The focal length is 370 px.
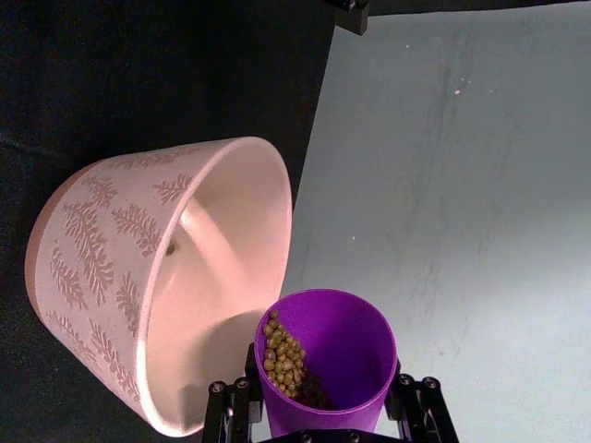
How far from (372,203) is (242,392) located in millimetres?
631

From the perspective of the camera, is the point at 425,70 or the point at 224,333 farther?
the point at 425,70

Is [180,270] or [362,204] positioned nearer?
[180,270]

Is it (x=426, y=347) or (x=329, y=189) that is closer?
(x=426, y=347)

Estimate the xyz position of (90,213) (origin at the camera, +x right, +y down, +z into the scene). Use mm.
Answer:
(-75, -3, 134)

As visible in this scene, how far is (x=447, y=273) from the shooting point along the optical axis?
68.2 cm

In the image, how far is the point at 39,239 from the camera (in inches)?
5.72

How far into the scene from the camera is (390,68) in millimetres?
745

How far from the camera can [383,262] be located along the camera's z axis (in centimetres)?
71.6

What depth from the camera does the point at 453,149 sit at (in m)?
0.696

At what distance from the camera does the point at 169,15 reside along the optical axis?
19.9 cm

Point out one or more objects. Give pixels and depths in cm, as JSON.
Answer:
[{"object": "cup", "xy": [332, 354], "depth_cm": 16.8}, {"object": "pale bowl", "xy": [186, 278], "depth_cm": 22.9}]

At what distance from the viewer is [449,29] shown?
718mm

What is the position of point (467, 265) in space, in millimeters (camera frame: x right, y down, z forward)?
(321, 81, 673)

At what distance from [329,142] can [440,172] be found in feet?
0.755

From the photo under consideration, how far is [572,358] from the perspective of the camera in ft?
2.025

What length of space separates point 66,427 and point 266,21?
1.042 feet

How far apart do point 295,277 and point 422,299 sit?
0.839ft
